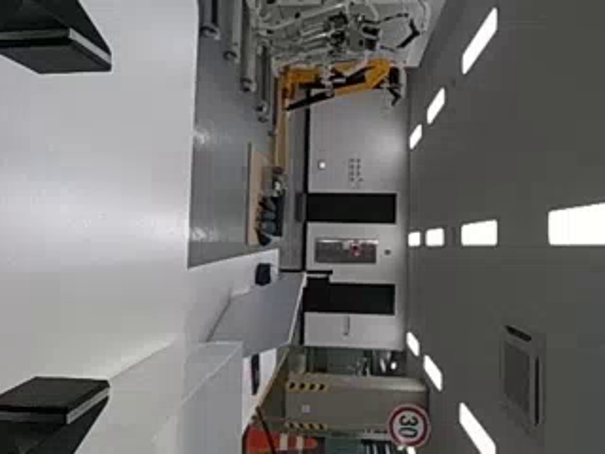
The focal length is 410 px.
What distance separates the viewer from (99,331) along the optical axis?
0.41 metres

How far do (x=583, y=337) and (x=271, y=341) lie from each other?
280.2 cm

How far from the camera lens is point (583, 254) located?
9.197 feet

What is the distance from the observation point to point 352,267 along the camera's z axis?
35.458 feet

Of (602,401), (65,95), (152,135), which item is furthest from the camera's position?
(602,401)

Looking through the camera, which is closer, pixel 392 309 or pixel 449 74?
pixel 449 74

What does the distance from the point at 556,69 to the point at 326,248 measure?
8.02 meters

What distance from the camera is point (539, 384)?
10.944 ft

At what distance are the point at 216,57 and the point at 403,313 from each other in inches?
342.57

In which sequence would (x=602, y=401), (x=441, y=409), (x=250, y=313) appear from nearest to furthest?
(x=250, y=313) → (x=602, y=401) → (x=441, y=409)

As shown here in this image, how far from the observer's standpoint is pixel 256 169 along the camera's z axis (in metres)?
4.84

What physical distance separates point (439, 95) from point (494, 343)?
15.940 feet

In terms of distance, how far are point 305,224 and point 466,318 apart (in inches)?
240.00

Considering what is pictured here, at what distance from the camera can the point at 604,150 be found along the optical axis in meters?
2.62

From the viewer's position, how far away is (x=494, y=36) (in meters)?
4.75

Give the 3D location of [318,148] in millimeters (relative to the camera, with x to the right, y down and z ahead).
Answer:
(439, -2125, 11063)

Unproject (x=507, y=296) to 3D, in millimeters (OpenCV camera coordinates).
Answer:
(2083, 701, 4097)

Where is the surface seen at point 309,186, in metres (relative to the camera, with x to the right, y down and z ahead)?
(0.184, -1.098, 11.053)

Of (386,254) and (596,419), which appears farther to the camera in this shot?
(386,254)

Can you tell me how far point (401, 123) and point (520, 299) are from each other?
7841mm

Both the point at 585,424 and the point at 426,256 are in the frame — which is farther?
the point at 426,256

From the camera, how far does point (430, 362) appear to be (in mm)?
7498

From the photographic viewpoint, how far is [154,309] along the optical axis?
1.676 ft
